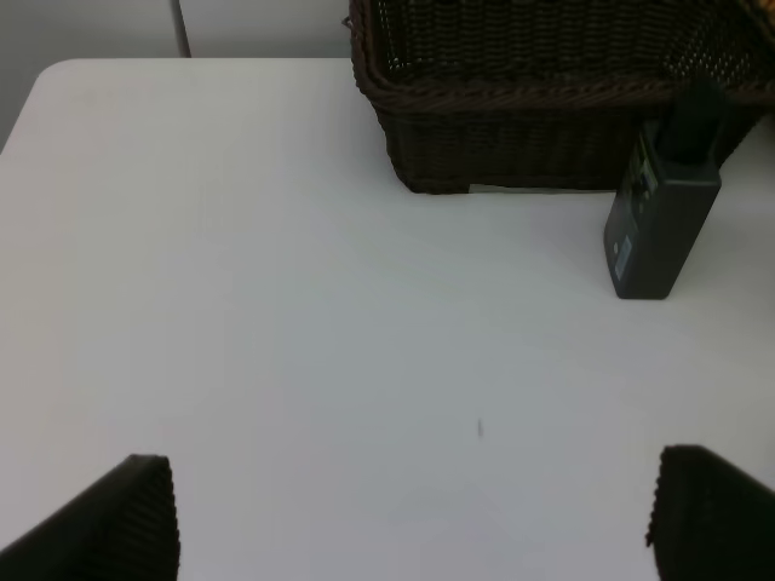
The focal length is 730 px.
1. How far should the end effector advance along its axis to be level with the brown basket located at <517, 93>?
Still 366 millimeters.
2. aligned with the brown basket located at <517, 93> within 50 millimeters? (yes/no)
no
